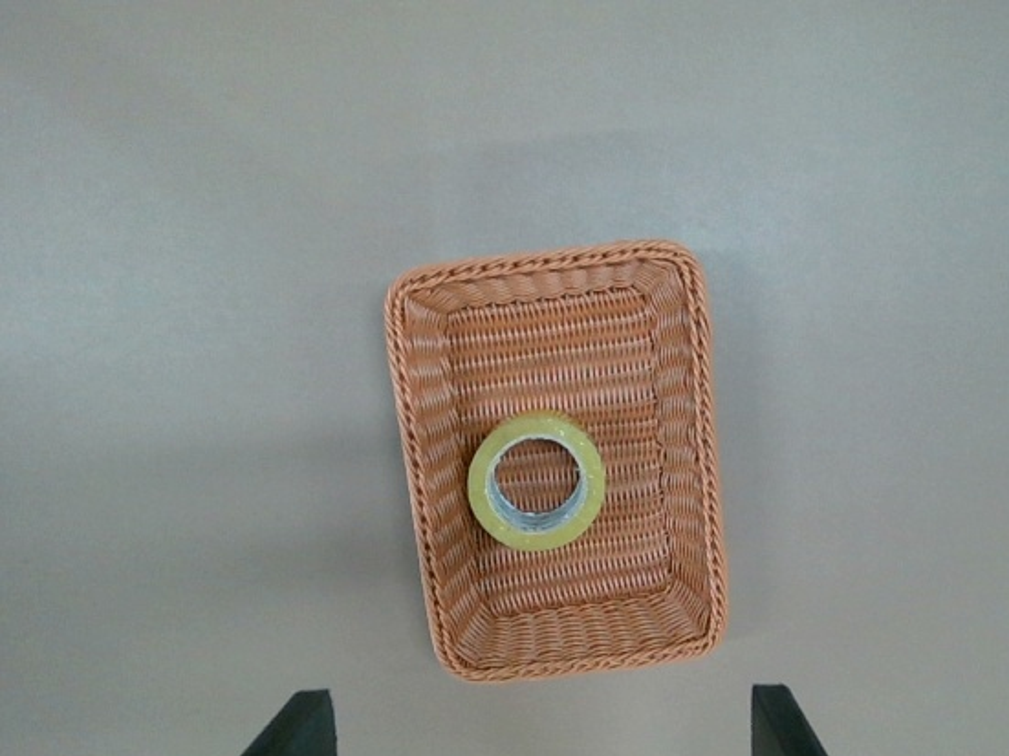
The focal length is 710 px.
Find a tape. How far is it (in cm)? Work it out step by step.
Location: (531, 531)
Edges: (488, 531), (585, 434)
Size in pixels = sqrt((585 - 488)^2 + (531 - 434)^2) = 137 px
Real size ≈ 11.4 cm
Depth = focal length * real size / size in pixels = 710 * 11.4 / 137 = 59.1 cm
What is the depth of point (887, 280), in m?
0.599
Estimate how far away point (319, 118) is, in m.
0.566
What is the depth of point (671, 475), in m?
0.611
